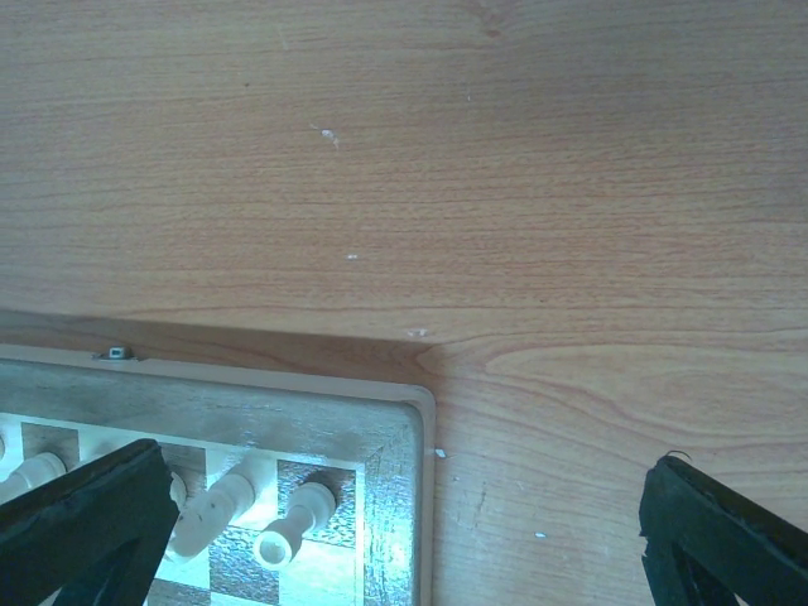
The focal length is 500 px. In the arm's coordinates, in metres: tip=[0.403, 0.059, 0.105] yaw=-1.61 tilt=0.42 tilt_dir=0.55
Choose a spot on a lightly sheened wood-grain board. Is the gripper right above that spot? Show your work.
Lightly sheened wood-grain board: at (525, 208)
Going straight down, the gripper lands at: (471, 368)
Gap right in the picture ≈ 0.018 m
Gap up in the picture ≈ 0.058 m
Picture right, in the arm's axes = (cos(yaw), sin(yaw)) = (cos(-1.61), sin(-1.61)) = (-0.039, -0.999)
Picture up, in the arm's axes = (-sin(yaw), cos(yaw)) = (0.999, -0.039)
Move = gap right * picture right + gap up * picture up = 0.018 * (-0.039, -0.999) + 0.058 * (0.999, -0.039) = (0.057, -0.020) m
New position = tip + move = (0.403, 0.059) + (0.057, -0.020) = (0.460, 0.039) m
Length of the move = sqrt(0.057^2 + (-0.020)^2) = 0.060 m
Lined up (within 0.02 m)? 0.060 >= 0.02, so no
